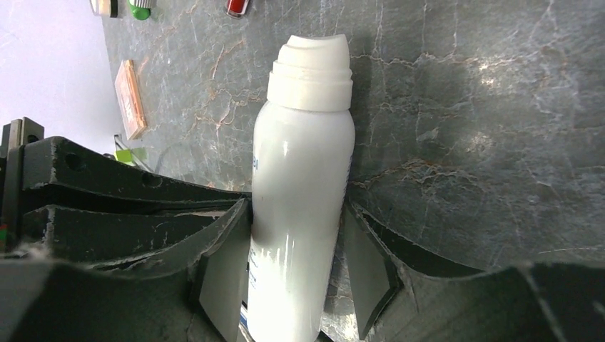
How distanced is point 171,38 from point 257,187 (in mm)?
244

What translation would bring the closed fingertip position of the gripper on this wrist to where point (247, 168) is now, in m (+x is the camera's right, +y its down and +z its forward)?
(-0.038, -0.019, 0.080)

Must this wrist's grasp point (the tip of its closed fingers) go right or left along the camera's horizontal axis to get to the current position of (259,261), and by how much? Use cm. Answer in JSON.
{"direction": "left", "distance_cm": 1.8}

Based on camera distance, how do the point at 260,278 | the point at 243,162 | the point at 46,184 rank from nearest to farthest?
the point at 46,184, the point at 260,278, the point at 243,162

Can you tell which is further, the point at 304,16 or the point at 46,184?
the point at 304,16

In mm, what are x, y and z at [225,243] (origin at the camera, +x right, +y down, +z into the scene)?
(-23, 22, 93)

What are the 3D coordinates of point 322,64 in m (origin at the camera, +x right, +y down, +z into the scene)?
(0.008, -0.041, 0.118)

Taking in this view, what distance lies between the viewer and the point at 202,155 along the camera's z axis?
0.295 metres

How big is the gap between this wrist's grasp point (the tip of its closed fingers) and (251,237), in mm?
27

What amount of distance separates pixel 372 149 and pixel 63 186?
12.0 cm

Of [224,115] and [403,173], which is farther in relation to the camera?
[224,115]

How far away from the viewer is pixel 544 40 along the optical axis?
0.272 ft

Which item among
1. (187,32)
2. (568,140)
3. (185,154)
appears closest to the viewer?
(568,140)

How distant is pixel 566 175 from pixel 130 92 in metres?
0.505

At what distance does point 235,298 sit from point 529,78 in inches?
4.48

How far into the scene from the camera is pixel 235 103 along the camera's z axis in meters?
0.225

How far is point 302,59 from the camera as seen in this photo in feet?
0.385

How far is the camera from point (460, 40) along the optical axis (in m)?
0.099

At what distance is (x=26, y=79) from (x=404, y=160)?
747 mm

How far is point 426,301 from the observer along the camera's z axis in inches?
2.04

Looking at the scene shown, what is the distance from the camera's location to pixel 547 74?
84 millimetres

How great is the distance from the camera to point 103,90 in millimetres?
664

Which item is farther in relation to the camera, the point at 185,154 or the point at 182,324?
the point at 185,154

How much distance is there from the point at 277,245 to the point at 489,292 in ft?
0.341

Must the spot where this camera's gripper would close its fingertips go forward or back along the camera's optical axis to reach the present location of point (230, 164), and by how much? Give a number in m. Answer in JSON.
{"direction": "forward", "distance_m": 0.102}

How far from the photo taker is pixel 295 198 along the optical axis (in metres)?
0.127

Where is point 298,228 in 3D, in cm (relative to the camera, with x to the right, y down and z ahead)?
(-0.1, 2.4, 13.2)
